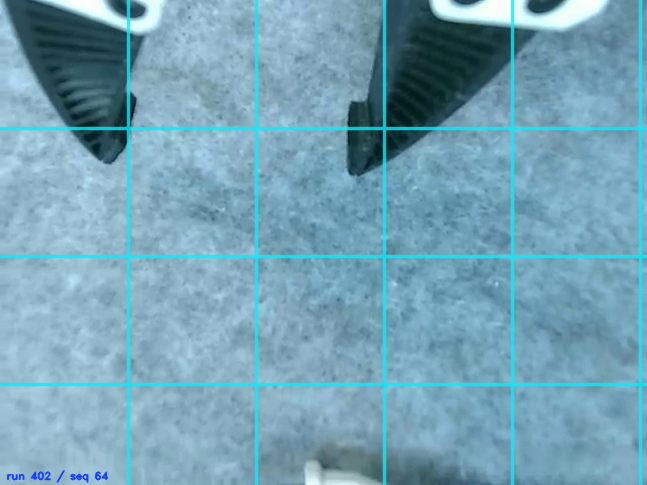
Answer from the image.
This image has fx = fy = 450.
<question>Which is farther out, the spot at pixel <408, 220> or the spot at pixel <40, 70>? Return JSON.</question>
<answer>{"answer": "spot at pixel <408, 220>"}</answer>
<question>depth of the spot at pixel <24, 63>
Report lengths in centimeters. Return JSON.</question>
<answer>{"answer_cm": 13.2}</answer>
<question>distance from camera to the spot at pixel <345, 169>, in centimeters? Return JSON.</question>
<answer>{"answer_cm": 12.3}</answer>
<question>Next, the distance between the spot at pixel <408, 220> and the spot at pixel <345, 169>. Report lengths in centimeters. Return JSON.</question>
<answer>{"answer_cm": 2.2}</answer>
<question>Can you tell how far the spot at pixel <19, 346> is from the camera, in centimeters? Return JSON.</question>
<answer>{"answer_cm": 12.3}</answer>
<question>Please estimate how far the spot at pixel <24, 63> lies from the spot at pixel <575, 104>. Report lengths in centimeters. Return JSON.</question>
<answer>{"answer_cm": 15.5}</answer>
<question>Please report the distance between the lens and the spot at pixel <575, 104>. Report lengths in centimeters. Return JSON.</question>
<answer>{"answer_cm": 12.2}</answer>
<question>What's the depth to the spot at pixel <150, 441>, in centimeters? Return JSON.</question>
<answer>{"answer_cm": 11.9}</answer>
